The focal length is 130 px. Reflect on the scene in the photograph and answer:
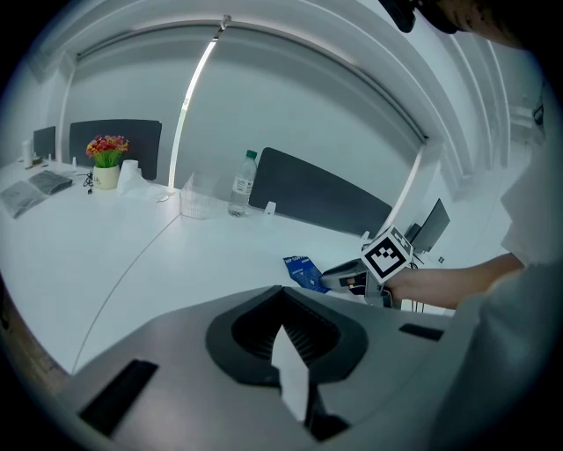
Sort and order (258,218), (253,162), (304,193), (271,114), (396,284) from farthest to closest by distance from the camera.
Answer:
(271,114) > (304,193) > (258,218) > (253,162) > (396,284)

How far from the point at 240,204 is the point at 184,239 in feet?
0.677

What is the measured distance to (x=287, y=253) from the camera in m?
0.364

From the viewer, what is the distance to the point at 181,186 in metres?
0.697

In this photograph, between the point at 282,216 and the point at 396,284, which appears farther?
the point at 282,216

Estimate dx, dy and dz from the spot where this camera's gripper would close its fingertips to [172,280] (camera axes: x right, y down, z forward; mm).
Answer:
(-188, 43, 66)

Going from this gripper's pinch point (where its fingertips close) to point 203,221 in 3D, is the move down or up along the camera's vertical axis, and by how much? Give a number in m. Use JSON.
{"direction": "up", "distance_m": 0.057}

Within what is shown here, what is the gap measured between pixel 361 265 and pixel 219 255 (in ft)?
0.999

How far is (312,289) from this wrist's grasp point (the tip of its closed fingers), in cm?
19.3

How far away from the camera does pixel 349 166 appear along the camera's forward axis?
2.573ft

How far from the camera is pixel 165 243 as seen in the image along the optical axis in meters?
0.229

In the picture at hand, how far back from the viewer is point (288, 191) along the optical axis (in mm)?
523

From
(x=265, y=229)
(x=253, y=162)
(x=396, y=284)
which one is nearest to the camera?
(x=396, y=284)

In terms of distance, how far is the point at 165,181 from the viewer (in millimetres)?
664

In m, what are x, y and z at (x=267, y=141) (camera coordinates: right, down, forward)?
(-0.072, -0.450, 0.667)

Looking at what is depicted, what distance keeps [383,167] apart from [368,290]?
3.322 feet

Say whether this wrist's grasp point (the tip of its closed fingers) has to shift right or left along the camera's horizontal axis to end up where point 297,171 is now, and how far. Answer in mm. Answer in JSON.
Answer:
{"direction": "right", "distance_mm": 56}

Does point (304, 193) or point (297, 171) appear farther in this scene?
point (304, 193)

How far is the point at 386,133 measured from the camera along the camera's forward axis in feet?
2.287

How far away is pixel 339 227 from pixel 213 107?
93.8cm

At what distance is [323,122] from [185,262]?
894 millimetres

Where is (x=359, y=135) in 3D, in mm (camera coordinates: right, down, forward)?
(505, -565, 695)

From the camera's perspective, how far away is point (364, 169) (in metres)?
0.803

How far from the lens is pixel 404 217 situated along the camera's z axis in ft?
2.973

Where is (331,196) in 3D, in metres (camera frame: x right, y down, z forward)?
(0.221, -0.115, 0.561)

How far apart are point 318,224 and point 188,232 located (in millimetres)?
527

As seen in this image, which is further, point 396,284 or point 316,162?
point 316,162
